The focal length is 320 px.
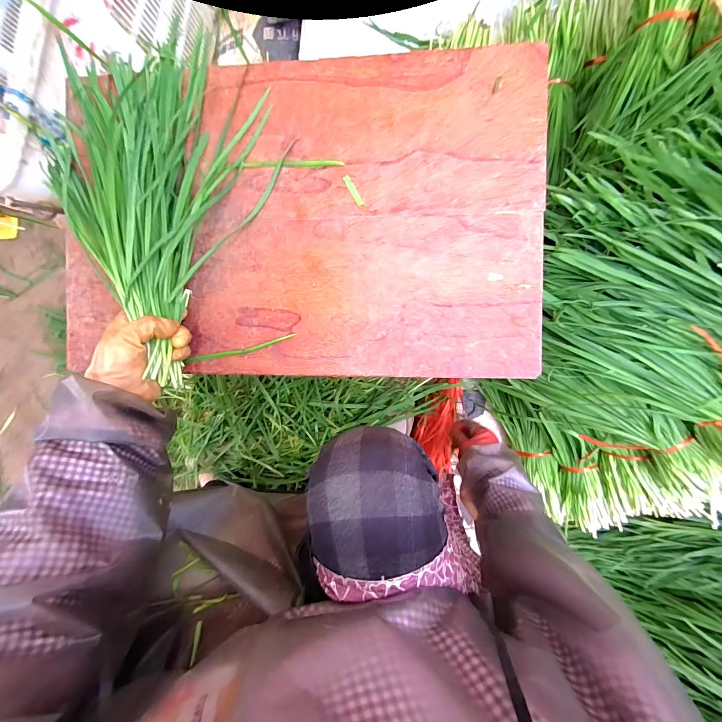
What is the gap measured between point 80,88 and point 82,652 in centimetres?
60.4

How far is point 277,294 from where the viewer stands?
0.393 metres

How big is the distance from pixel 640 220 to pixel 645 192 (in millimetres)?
35

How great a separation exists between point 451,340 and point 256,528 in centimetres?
39.2

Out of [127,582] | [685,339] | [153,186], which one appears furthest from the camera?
[685,339]

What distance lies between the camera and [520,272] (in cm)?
37.1

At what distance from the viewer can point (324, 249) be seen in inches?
15.30

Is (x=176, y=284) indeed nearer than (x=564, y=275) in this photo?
Yes

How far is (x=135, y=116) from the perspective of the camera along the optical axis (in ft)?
1.278

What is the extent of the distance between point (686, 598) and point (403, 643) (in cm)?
74.2

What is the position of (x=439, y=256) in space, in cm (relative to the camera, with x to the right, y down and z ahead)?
(9.3, -12.2, 37.6)

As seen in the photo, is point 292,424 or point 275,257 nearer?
point 275,257

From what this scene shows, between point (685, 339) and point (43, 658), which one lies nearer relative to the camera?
point (43, 658)

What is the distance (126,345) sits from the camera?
33.1cm

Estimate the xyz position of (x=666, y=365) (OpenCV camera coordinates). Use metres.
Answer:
(0.418, 0.006, 0.438)

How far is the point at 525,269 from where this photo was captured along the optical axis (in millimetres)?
370

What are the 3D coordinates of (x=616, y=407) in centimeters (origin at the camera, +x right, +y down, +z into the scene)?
(39.9, 7.2, 50.1)

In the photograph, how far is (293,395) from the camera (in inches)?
25.23

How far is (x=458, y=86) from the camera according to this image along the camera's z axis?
37.5 cm

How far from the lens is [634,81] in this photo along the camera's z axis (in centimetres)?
45.8

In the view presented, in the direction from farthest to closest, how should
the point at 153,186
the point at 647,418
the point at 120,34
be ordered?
the point at 120,34
the point at 647,418
the point at 153,186

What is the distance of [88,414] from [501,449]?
54.7 cm

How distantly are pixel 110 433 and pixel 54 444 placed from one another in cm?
4.7
